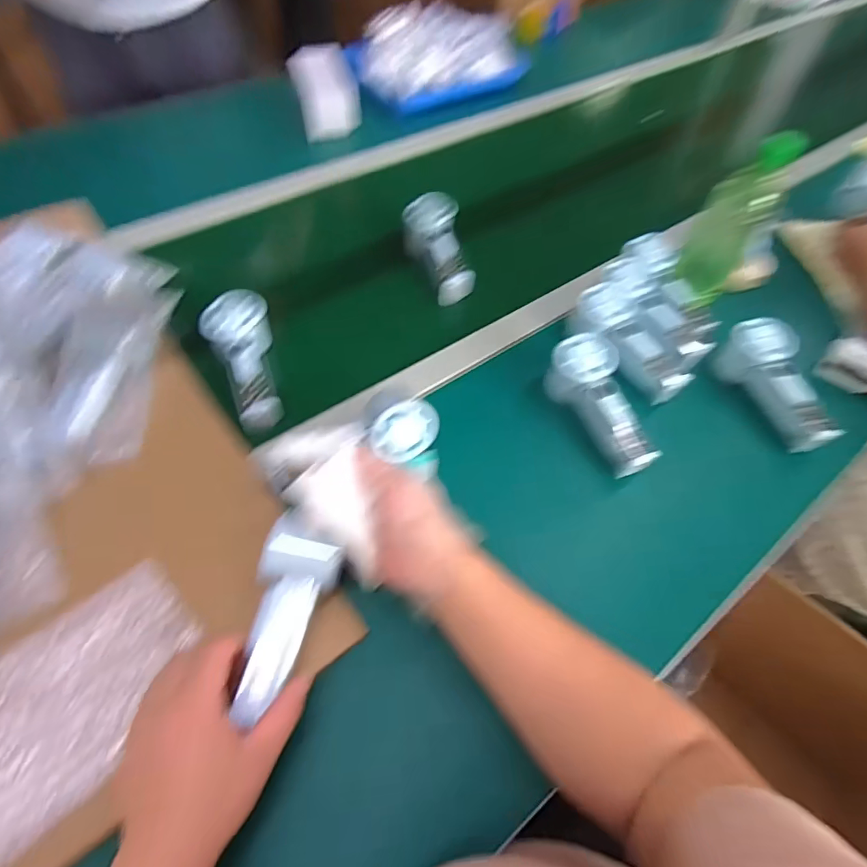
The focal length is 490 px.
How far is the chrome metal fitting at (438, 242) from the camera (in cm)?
66.2
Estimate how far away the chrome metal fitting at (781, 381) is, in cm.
55.7
